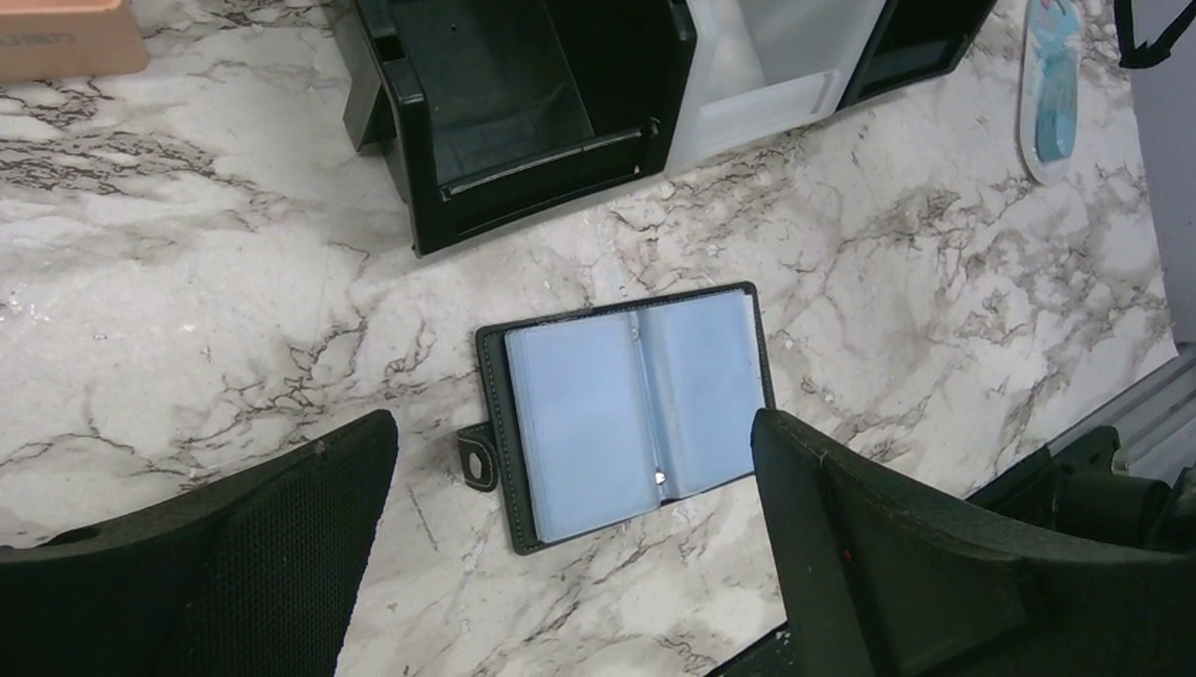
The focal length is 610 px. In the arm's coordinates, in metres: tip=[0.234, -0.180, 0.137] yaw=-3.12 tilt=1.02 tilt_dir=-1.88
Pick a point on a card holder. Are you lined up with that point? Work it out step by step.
Card holder: pixel (625, 384)
Where the gripper would land if lowered vertically: (445, 406)
Gap right in the picture ≈ 0.083 m
Gap up in the picture ≈ 0.009 m
Picture right, in the arm's axes = (cos(yaw), sin(yaw)) = (cos(-3.12), sin(-3.12)) = (-1.000, -0.022)
Picture up, in the arm's axes = (-sin(yaw), cos(yaw)) = (0.022, -1.000)
Move = gap right · picture right + gap up · picture up = 0.083 · (-1.000, -0.022) + 0.009 · (0.022, -1.000) = (-0.083, -0.011) m
New position = tip + move = (0.234, -0.180) + (-0.083, -0.011) = (0.151, -0.191) m
Distance to move = √((-0.083)² + (-0.011)²) = 0.084 m
Lined up (within 0.02 m)? 0.084 ≥ 0.02, so no
